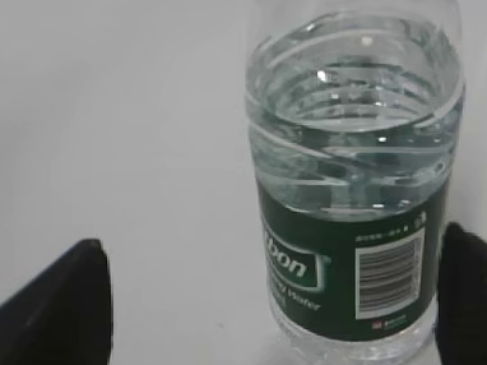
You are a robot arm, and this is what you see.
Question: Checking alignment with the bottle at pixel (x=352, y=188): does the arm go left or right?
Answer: Right.

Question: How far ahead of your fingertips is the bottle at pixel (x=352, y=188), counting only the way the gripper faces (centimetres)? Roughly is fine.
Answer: 4 cm.

